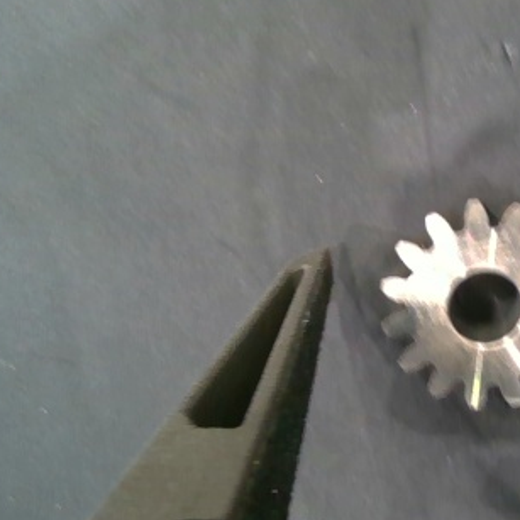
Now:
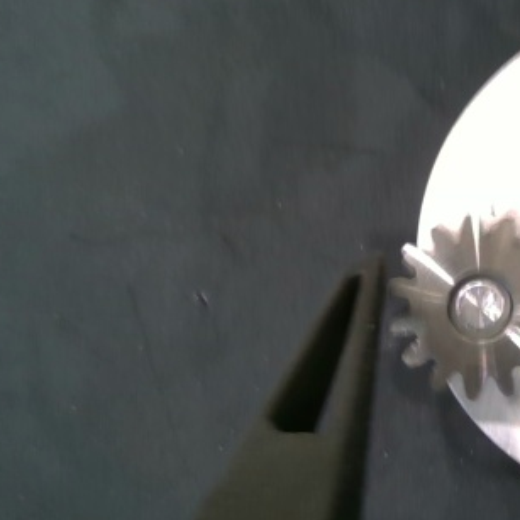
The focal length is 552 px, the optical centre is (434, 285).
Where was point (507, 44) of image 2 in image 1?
out of view
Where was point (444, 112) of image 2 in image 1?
out of view
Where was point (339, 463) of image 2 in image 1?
on the gripper
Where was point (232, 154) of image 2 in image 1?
out of view
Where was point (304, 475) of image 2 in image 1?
on the gripper
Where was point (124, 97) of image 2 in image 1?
out of view
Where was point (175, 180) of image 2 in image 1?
out of view
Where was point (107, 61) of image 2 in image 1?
out of view
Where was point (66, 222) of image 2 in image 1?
out of view
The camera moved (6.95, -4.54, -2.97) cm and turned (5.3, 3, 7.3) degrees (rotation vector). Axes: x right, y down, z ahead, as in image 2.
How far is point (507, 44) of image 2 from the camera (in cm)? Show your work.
In image 1: out of view, so can't triangulate
Estimated depth ≈ 15.3 cm
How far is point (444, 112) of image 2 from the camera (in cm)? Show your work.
In image 1: out of view, so can't triangulate
Estimated depth ≈ 15.5 cm
